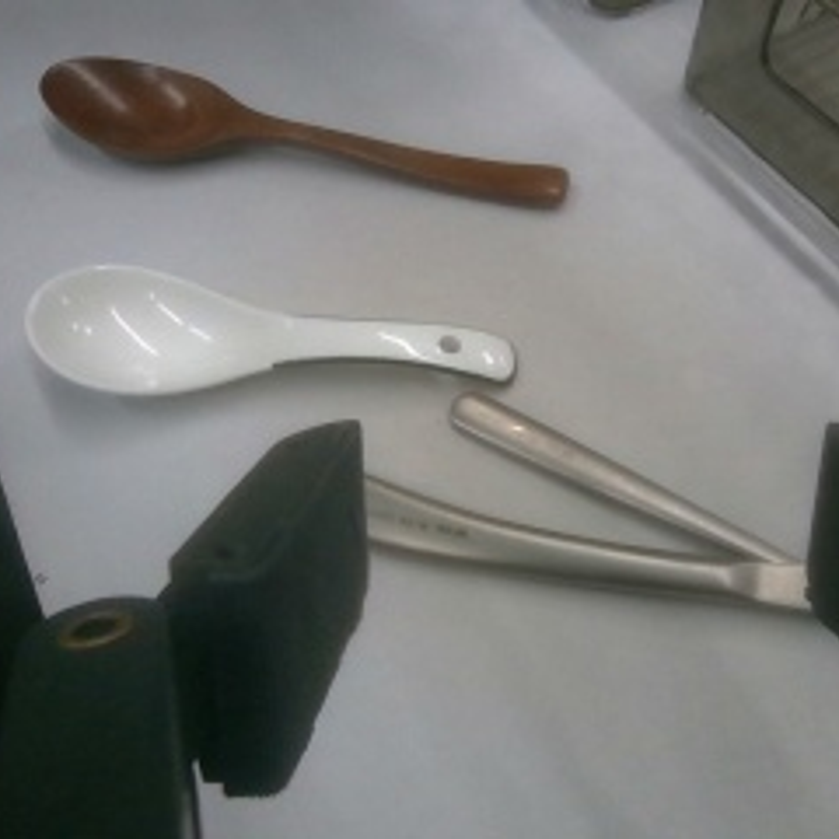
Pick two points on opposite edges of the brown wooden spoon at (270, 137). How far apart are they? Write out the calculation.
Real size ≈ 17.8 cm
Edges: (42, 92), (560, 195)
Apparent size = √((560 - 42)² + (195 - 92)²) = 528 px
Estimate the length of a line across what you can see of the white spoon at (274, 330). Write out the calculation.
Real size ≈ 12.0 cm
Edges: (29, 330), (473, 330)
Apparent size = 473 - 29 = 444 px
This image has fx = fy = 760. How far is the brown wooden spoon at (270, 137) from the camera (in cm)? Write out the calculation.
Distance from the camera = focal length × real size / apparent size = 760 × 17.8 / 528 = 25.6 cm
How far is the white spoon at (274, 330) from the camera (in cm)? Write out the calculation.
Distance from the camera = focal length × real size / apparent size = 760 × 12.0 / 444 = 20.5 cm
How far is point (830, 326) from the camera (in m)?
0.241
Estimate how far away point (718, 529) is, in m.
0.202
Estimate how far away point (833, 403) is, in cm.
22.7
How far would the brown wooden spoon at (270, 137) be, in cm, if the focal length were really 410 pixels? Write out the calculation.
Distance from the camera = focal length × real size / apparent size = 410 × 17.8 / 528 = 13.8 cm
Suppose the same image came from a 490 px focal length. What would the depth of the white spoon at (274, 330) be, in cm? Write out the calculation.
Distance from the camera = focal length × real size / apparent size = 490 × 12.0 / 444 = 13.2 cm
